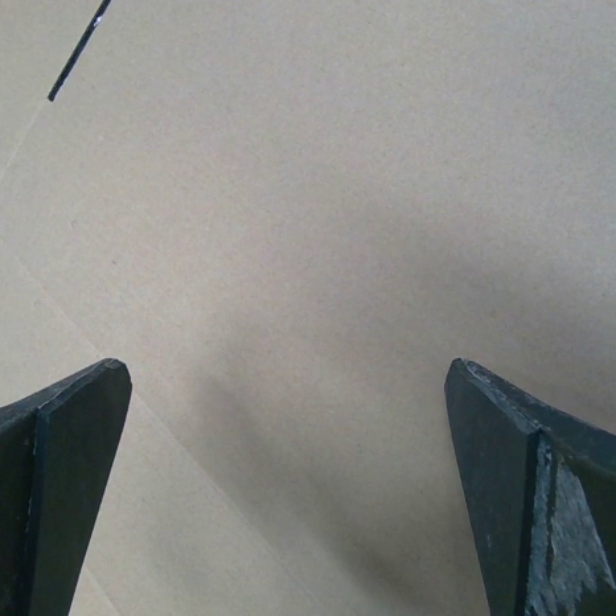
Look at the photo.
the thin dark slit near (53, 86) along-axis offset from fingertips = 14.1 centimeters.
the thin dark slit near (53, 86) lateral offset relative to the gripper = Left: 9.9 centimeters.
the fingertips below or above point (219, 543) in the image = Above.
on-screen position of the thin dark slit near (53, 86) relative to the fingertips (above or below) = Above.
